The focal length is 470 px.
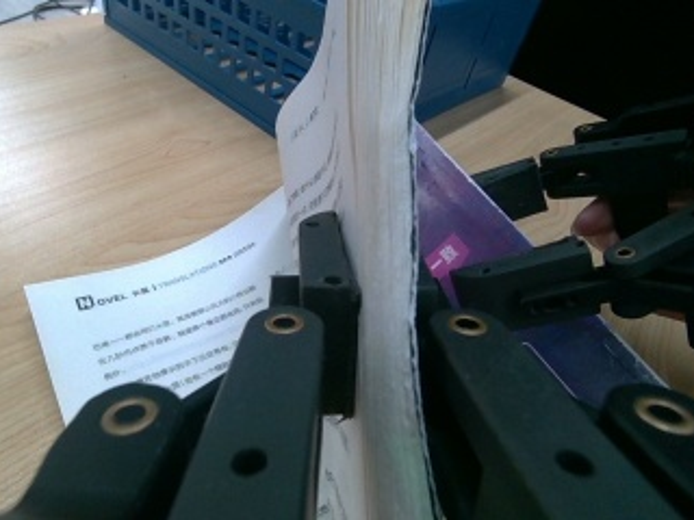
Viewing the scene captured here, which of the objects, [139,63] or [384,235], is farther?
[139,63]

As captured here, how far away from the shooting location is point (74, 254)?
0.668 feet

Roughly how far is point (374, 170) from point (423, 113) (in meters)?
0.298

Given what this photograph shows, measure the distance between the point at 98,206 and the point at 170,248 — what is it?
0.047 m

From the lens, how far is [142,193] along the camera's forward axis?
9.49 inches

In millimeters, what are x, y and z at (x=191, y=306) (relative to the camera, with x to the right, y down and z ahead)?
(-66, 20, 196)

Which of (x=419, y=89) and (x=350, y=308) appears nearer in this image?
(x=350, y=308)

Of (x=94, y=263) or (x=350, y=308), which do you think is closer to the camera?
(x=350, y=308)

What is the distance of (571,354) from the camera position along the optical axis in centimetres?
16.2

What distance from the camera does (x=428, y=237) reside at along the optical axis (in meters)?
0.185

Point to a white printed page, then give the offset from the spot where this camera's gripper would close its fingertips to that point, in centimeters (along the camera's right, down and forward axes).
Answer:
(152, 315), offset (-8.4, 1.6, 7.6)

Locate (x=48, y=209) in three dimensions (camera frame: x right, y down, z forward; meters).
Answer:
(-0.146, -0.025, 0.220)

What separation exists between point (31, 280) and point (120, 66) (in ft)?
0.693

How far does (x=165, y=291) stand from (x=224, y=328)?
3.2cm

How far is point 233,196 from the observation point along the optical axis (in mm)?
254

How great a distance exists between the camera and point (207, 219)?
0.237 meters

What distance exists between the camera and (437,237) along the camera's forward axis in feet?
0.605

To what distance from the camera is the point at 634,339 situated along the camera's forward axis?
0.790ft
